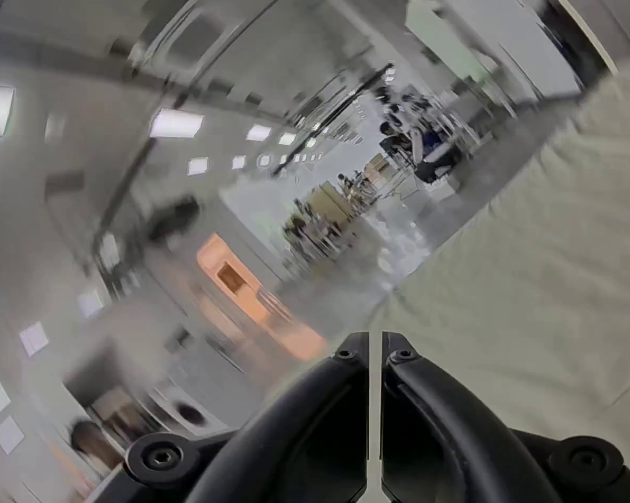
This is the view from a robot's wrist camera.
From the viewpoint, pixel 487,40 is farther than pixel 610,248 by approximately 2.19 m.
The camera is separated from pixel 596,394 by 0.21 m.
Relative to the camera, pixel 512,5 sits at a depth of 1.59 m.
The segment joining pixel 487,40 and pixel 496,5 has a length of 0.82 m.
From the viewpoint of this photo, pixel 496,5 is 1.77 m away.
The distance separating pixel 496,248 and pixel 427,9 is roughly 3.76 m.
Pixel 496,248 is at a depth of 0.63 m.
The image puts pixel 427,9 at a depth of 2.72 m.
